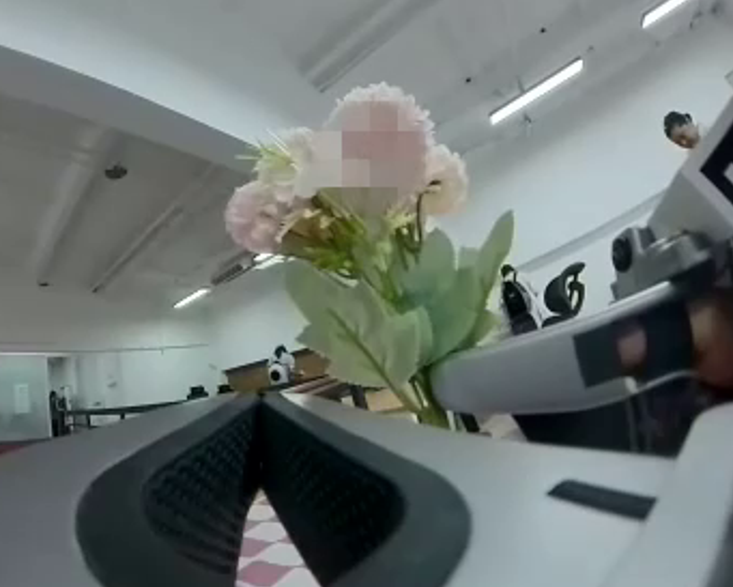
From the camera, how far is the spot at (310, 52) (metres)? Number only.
2.85

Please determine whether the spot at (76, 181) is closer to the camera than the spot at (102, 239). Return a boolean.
True

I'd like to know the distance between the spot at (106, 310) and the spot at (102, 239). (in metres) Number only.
2.67

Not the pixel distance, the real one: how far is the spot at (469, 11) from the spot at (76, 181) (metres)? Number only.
5.18

